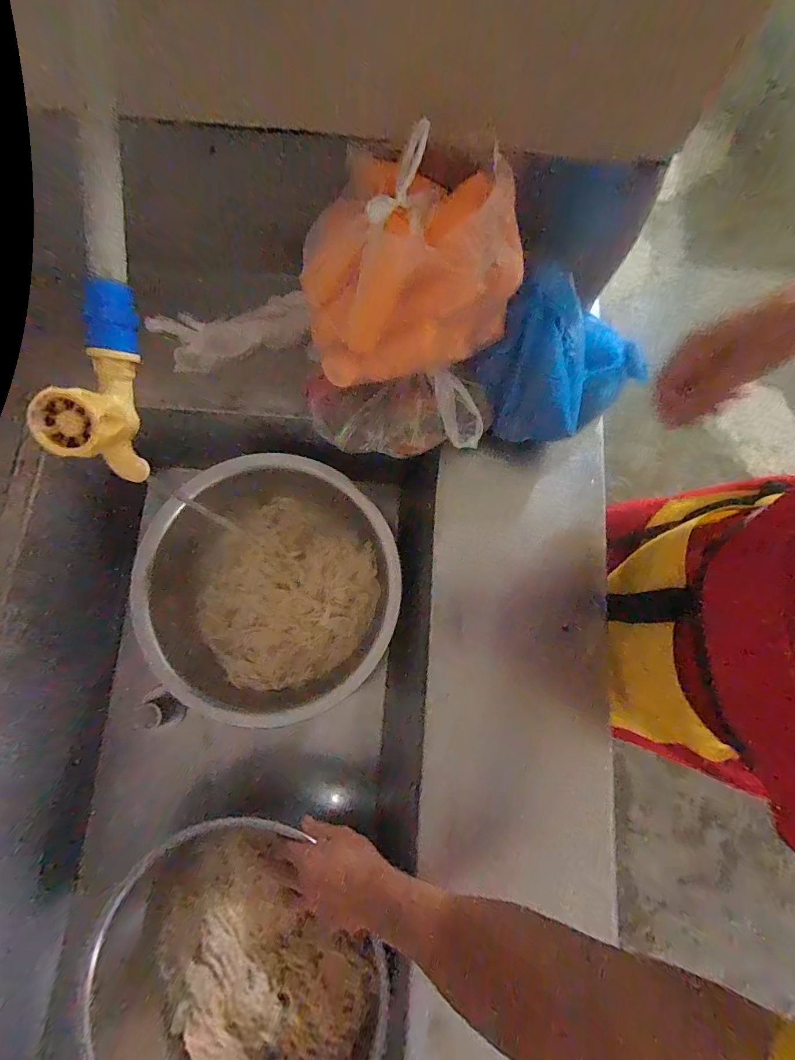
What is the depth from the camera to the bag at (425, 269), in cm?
39.1
